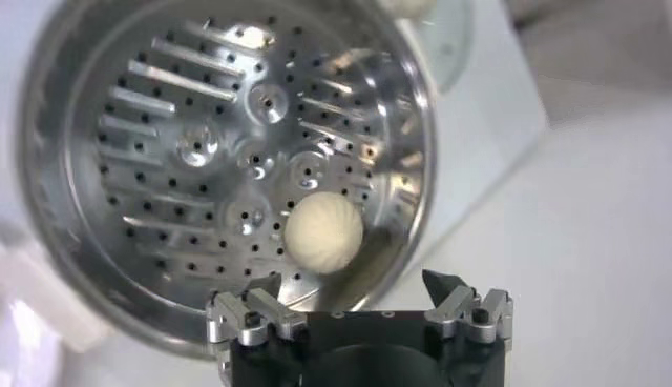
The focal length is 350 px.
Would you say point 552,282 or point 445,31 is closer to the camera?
point 552,282

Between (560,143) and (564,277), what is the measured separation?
33.6cm

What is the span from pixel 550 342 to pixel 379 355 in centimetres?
33.3

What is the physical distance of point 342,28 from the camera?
31.7 cm

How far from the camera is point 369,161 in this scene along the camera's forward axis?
36.4cm

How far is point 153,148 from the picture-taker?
28.2 centimetres

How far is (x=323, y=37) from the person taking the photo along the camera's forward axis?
32.9 cm

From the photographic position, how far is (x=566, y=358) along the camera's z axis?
1.164 feet

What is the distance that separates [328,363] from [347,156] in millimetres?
250

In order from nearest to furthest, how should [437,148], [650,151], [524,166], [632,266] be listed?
1. [437,148]
2. [632,266]
3. [650,151]
4. [524,166]

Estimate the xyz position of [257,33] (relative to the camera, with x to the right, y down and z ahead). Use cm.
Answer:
(-7.2, -14.9, 30.7)

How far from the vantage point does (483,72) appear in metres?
0.610

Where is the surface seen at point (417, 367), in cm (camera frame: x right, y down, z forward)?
(2.9, 6.1, 12.6)

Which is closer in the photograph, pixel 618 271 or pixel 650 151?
pixel 618 271

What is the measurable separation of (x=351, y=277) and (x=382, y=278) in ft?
0.114

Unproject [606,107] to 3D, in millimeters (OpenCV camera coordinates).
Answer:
(515, -177, 659)

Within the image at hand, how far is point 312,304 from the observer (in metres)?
0.327

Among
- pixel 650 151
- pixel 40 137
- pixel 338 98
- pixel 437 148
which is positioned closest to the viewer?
pixel 40 137

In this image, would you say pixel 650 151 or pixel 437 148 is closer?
pixel 437 148

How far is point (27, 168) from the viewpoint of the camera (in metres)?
0.194

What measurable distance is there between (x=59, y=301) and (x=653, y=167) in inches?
26.74

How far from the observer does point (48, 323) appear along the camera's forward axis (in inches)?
8.79
